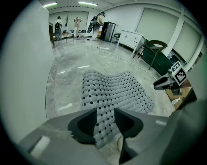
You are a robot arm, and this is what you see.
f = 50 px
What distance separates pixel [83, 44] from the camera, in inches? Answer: 37.3
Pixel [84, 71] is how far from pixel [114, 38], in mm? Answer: 3018
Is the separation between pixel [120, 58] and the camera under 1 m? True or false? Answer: true
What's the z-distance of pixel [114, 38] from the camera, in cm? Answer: 208.4
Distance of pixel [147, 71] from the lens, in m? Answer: 0.669
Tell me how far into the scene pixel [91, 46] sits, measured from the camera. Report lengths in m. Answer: 0.883
